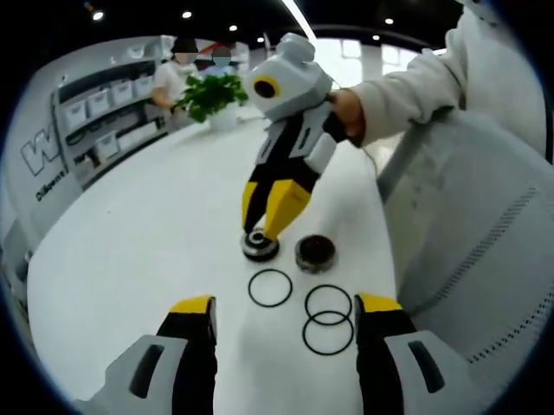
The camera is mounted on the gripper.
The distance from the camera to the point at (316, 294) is 16.0 cm.
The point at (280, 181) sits 14.5 cm from the camera.
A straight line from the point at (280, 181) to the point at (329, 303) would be 11.7 cm long.
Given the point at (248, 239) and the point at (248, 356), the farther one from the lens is the point at (248, 239).
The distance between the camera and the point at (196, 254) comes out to 20.8 cm.
